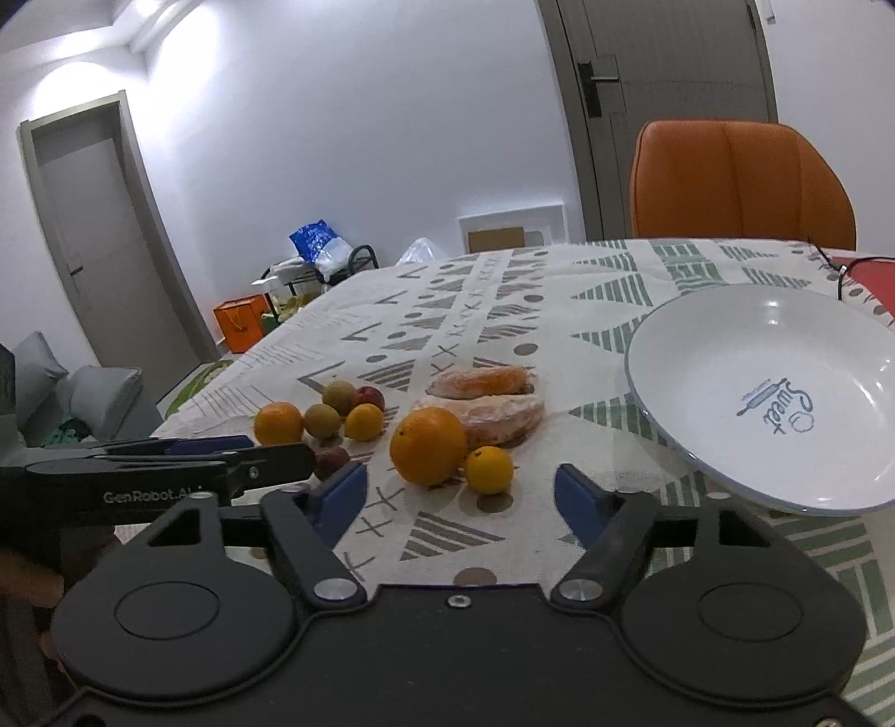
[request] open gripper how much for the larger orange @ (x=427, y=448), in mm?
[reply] 42 millimeters
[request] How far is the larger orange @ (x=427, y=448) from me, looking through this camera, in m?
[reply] 0.208 meters
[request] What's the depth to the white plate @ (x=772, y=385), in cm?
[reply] 20.7 centimeters
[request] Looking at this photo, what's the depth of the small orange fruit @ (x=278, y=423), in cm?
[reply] 26.8 centimeters
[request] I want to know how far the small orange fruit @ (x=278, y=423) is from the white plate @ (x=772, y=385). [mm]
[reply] 326 millimeters
